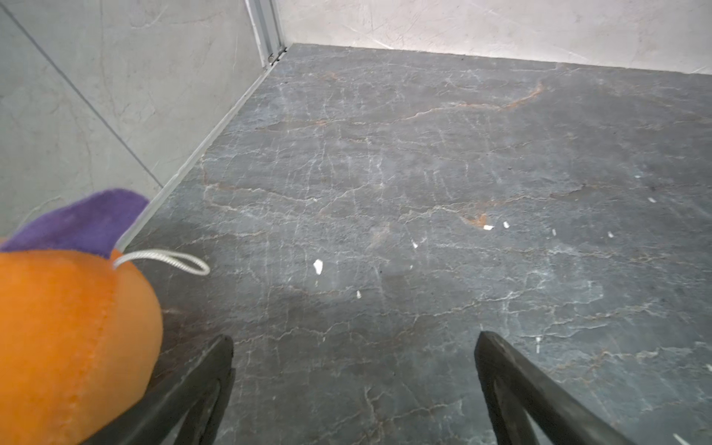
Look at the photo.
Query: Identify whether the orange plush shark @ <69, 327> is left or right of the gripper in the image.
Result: left
